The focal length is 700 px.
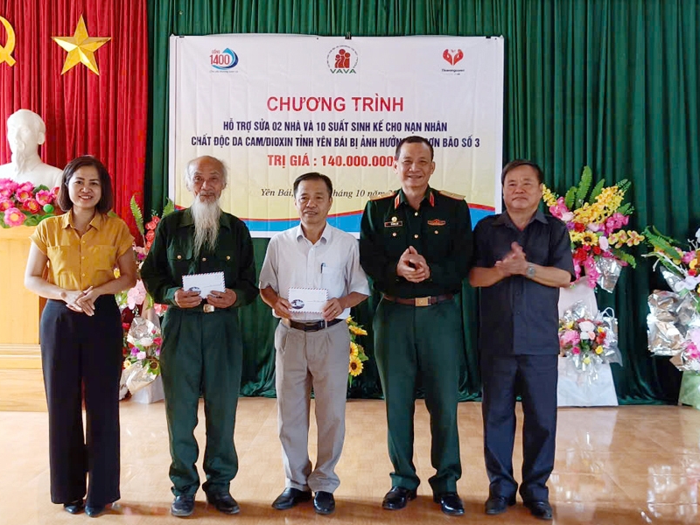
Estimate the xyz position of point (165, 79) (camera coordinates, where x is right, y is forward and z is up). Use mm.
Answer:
(-1432, 5448, 1425)

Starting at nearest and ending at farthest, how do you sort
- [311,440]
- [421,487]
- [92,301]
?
[92,301] < [421,487] < [311,440]

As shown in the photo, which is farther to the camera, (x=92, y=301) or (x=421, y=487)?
(x=421, y=487)

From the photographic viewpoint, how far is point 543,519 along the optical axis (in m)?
2.83

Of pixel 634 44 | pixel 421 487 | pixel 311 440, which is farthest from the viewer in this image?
pixel 634 44

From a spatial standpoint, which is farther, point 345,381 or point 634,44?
point 634,44

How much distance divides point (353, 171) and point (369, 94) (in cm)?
60

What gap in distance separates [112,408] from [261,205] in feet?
9.22

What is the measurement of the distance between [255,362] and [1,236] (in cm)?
205

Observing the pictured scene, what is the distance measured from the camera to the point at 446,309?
291 cm

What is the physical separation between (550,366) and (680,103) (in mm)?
3415

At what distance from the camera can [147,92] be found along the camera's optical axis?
17.9 ft

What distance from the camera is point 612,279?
5164 millimetres

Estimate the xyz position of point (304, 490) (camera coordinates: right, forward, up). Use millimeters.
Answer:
(-194, 2966, -963)

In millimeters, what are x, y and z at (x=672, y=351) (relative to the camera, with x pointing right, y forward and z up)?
(2332, 5093, -642)

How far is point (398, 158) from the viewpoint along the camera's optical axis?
117 inches

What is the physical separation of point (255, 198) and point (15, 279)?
1.79 meters

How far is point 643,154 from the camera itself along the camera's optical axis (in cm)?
537

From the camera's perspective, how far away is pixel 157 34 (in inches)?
215

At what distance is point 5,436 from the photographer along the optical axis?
4.12 metres

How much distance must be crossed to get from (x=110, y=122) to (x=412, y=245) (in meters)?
3.38

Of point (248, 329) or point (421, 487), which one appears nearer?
point (421, 487)

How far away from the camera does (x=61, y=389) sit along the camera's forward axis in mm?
2768
